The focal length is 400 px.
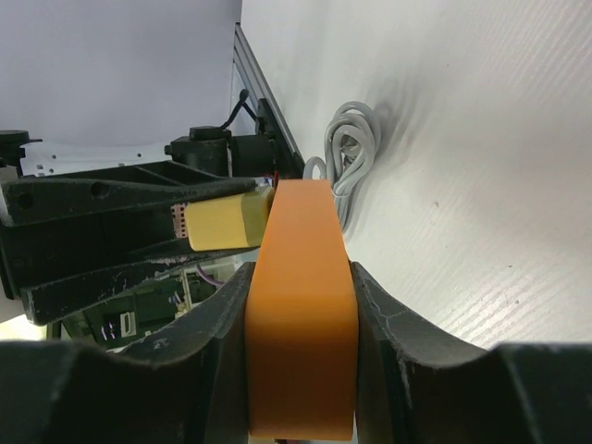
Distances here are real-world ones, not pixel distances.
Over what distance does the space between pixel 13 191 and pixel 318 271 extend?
156 millimetres

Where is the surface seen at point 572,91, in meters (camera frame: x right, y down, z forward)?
(0.127, -0.060, 0.179)

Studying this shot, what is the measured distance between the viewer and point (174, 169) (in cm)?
25.7

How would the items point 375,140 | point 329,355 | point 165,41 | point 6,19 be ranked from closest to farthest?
point 329,355 < point 375,140 < point 6,19 < point 165,41

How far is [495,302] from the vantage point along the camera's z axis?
0.24 m

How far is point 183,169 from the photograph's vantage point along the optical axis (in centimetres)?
25.6

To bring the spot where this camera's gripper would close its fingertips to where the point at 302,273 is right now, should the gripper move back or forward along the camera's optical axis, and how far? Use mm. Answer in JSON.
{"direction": "back", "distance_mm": 29}

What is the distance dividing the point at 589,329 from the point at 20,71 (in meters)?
0.86

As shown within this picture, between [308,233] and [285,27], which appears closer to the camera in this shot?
[308,233]

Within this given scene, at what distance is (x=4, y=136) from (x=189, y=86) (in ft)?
1.23

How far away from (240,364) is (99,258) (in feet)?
0.53

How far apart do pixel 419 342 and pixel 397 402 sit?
14mm

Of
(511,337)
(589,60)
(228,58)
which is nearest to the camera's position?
(589,60)

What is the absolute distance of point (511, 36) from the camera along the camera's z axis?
8.08 inches

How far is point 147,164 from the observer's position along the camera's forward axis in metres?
0.25

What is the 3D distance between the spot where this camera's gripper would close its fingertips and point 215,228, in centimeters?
7.7

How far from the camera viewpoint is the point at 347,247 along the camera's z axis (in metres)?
0.42

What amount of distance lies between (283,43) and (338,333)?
0.49 metres

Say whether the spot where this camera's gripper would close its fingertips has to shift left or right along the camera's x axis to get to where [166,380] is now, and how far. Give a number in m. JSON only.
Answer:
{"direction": "left", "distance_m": 0.018}

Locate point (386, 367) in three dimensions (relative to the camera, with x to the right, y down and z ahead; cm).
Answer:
(1.6, 2.7, 7.2)

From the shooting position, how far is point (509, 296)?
22.9 centimetres

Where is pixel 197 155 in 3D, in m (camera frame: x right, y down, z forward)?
(-0.126, -0.085, 0.517)

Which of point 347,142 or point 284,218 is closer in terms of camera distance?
point 284,218

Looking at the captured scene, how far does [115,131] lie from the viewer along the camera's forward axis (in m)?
0.84

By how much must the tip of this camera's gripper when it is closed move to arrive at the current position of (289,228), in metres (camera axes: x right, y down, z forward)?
(-0.004, -0.015, 0.006)

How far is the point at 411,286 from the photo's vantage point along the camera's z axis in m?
0.32

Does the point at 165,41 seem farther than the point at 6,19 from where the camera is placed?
Yes
